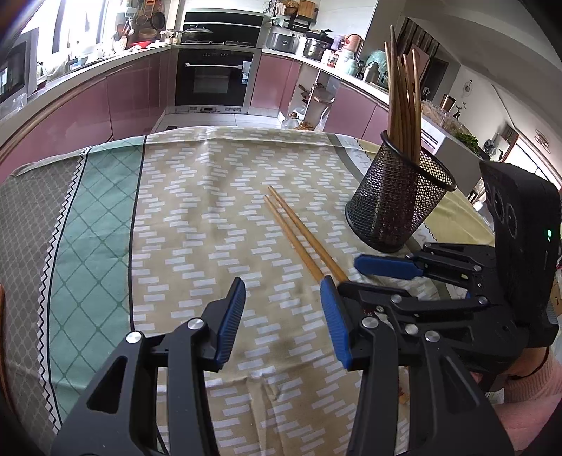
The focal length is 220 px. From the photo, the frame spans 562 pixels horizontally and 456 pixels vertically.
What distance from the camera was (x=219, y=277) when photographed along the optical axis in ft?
0.475

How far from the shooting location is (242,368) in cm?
10.8

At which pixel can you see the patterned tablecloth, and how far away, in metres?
(197, 217), 0.173 metres

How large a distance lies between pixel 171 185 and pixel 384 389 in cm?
21.6

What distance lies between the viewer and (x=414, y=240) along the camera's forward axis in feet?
0.746

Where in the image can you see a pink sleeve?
[527, 382]

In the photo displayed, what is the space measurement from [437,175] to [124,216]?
302mm

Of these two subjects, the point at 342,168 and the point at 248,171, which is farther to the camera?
the point at 342,168

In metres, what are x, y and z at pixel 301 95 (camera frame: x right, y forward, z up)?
(0.176, 1.707, 1.203)

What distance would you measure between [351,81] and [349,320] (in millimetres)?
1288

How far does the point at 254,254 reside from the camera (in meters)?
0.165

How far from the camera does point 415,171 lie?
140mm

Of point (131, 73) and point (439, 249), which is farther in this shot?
point (131, 73)

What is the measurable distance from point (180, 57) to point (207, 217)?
2199mm

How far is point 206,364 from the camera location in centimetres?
6.2

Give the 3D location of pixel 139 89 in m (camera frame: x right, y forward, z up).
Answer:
(-0.907, 0.939, 0.875)

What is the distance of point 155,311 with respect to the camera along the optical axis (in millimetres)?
115

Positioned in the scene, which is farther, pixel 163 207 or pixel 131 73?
pixel 131 73

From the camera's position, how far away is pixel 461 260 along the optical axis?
0.440ft
